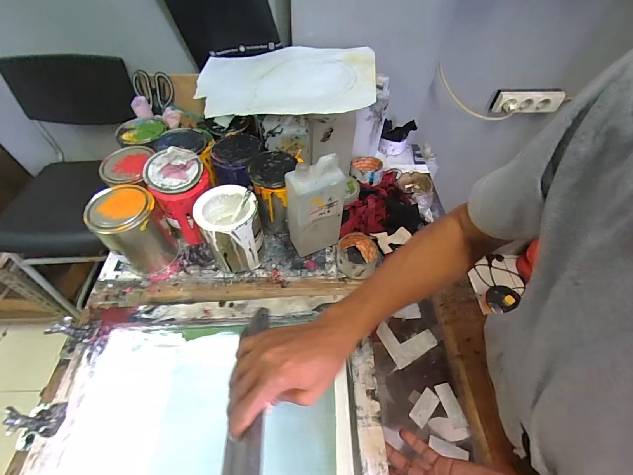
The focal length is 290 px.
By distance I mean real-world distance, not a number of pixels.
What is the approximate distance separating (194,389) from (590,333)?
0.49 m

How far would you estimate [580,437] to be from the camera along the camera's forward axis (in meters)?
0.25

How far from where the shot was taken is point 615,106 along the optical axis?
21.3 centimetres

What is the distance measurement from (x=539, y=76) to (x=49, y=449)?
1.33 m

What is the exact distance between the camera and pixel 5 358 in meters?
1.18

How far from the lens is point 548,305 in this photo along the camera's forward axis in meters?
0.30

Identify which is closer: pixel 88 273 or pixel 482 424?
pixel 482 424

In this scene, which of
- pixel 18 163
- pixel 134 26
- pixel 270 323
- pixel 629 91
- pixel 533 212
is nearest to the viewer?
pixel 629 91

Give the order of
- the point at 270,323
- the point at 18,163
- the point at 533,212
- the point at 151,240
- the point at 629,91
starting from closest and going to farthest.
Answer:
the point at 629,91, the point at 533,212, the point at 270,323, the point at 151,240, the point at 18,163

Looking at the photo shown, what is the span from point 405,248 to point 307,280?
0.26 meters

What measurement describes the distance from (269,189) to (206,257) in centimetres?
20.6

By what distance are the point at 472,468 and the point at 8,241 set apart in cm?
103.7

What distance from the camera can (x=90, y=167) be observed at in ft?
3.07

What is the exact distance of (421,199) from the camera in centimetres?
69.2

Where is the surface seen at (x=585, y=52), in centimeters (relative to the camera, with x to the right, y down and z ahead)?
(74.7, -51.4, 81.9)

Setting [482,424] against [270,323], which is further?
[482,424]

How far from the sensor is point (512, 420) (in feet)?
1.31

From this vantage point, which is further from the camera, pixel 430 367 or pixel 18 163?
pixel 18 163

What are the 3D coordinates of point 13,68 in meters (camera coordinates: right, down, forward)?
(-0.755, -0.421, 0.719)

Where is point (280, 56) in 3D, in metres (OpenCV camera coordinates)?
(-0.087, -0.436, 0.700)

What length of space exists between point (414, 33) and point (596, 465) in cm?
90.6

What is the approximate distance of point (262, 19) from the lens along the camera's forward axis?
68.1 cm

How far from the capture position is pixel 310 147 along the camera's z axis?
23.68 inches
